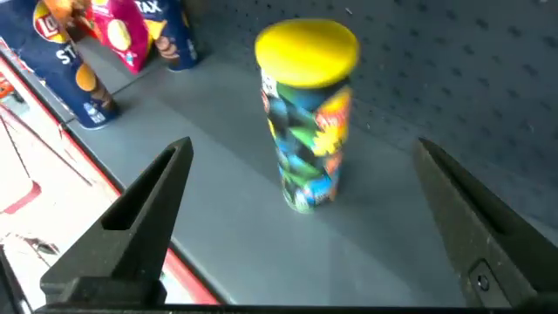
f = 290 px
Can you tell me which is farther away, the surface at <239, 173> or the surface at <419, 252>? Tell me briefly.
The surface at <239, 173>.
Determine the distance from the surface at <316, 194> to the surface at <419, 252>. No need to be exact. Tell me briefly.
They're about 0.13 meters apart.
Work out whether the surface at <316, 194> or the surface at <81, 50> is the more distant one. Tell me briefly.
The surface at <81, 50>, by depth.
The surface at <301, 230> — depth? No need to be exact. Tell me briefly.
Roughly 0.33 meters.
Estimate the distance from the camera to the surface at <327, 93>. No need to be exact. Tell me briefly.
Somewhere near 0.19 meters.
What's the camera depth reading for the surface at <328, 27>? No need to be exact. Tell me briefly.
Approximately 0.20 meters.
